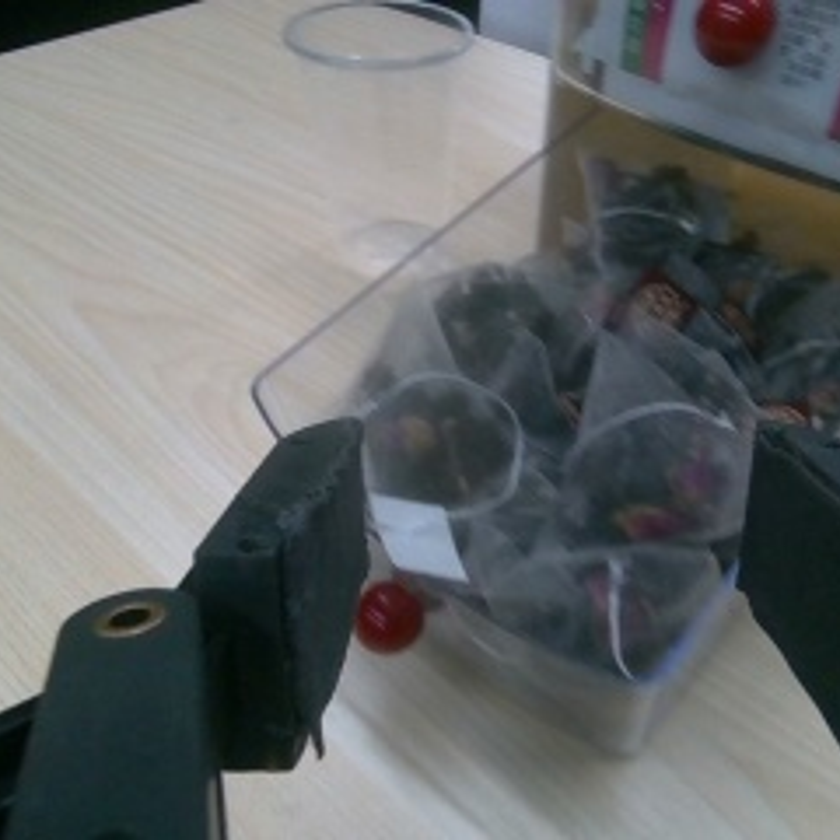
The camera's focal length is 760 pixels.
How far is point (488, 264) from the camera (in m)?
0.228
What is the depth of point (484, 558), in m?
0.168
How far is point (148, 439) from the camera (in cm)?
26.2
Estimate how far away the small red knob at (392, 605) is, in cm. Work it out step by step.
Actual size ≈ 1.7 cm
Opposite edges: (392, 579), (392, 652)
Apparent size = 652 - 579 = 73 px
Distance = focal length · actual size / apparent size = 760 · 1.7 / 73 = 17.7 cm
